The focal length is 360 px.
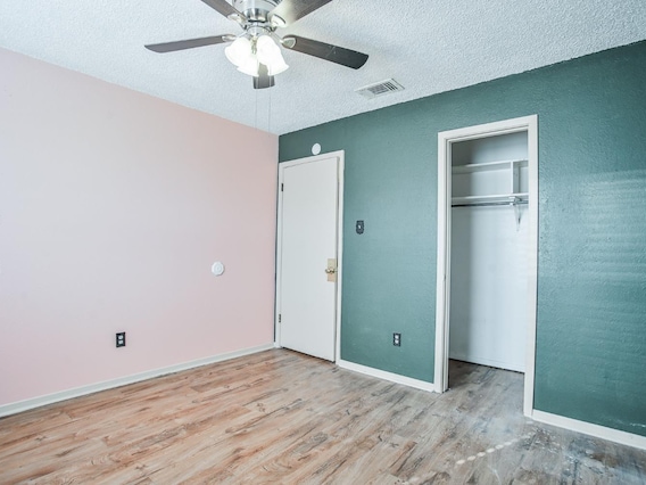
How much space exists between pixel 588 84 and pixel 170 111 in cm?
334

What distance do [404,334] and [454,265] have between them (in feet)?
4.02

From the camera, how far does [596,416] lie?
7.40ft

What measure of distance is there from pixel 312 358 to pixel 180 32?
3109 mm

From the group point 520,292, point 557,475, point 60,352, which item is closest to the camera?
point 557,475

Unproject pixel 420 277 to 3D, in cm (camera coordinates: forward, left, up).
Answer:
(308, -85, -30)

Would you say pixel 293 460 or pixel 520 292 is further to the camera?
pixel 520 292

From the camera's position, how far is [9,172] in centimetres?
252

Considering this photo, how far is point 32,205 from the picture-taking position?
103 inches

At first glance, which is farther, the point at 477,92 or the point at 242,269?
the point at 242,269

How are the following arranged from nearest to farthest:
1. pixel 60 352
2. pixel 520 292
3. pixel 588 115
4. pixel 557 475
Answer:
pixel 557 475
pixel 588 115
pixel 60 352
pixel 520 292

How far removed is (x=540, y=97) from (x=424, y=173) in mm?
985

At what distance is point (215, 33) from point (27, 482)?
2661 millimetres

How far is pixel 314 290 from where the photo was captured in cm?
386

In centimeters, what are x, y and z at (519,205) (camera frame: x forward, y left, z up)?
(347, -195, 37)

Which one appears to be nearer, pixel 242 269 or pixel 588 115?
pixel 588 115

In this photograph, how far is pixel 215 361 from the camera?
12.0ft

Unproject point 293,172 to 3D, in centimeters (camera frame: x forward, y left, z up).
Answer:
(410, 33, 80)

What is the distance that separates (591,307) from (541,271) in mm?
363

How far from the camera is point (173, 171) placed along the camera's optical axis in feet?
11.1

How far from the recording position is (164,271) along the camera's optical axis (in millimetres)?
3315

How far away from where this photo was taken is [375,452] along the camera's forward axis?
6.88ft

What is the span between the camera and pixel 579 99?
235 cm
